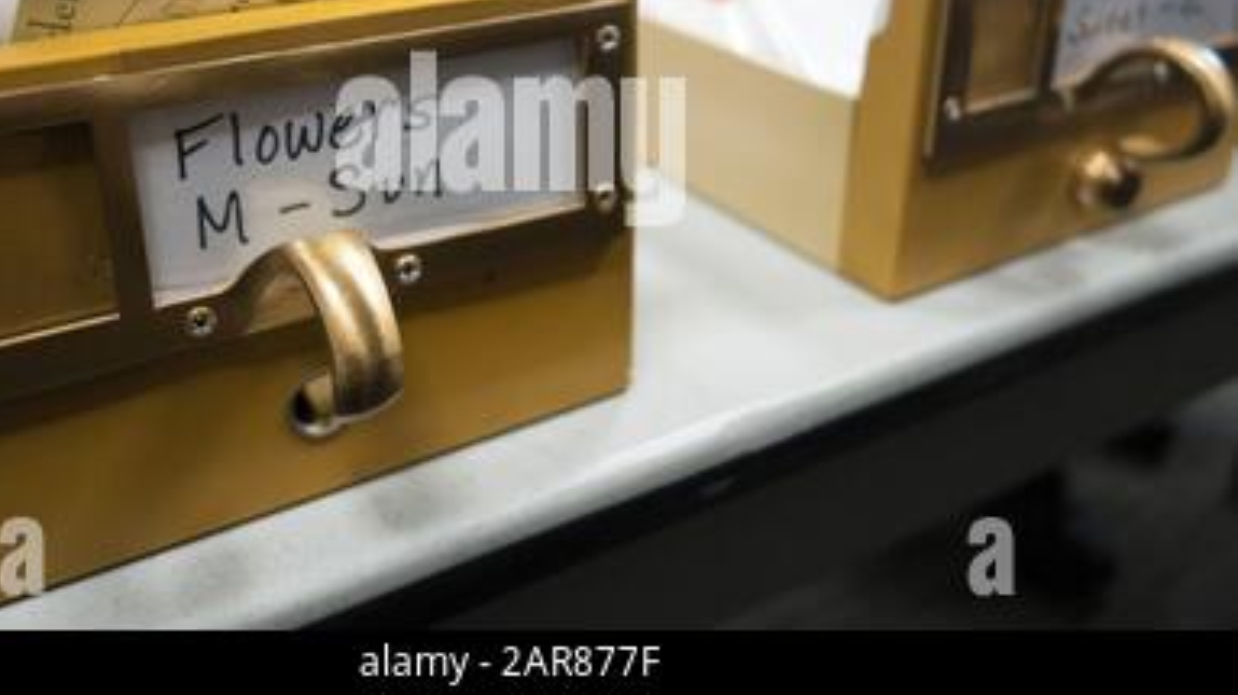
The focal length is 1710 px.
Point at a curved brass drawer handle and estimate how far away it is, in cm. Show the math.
Pixel: (344, 328)
Endpoints: (311, 240), (360, 418)
Size in pixels = √((360 - 311)² + (418 - 240)²) = 185 px
Physical size ≈ 2.9 cm
Depth = focal length · physical size / size in pixels = 1710 · 2.9 / 185 = 26.8 cm
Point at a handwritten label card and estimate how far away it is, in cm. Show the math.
Pixel: (321, 156)
Endpoints: (143, 208), (573, 117)
Size in pixels = √((573 - 143)² + (208 - 117)²) = 440 px
Physical size ≈ 7.2 cm
Depth = focal length · physical size / size in pixels = 1710 · 7.2 / 440 = 28.0 cm
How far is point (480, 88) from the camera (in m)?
0.293
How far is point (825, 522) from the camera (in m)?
0.342
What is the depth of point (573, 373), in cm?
31.9
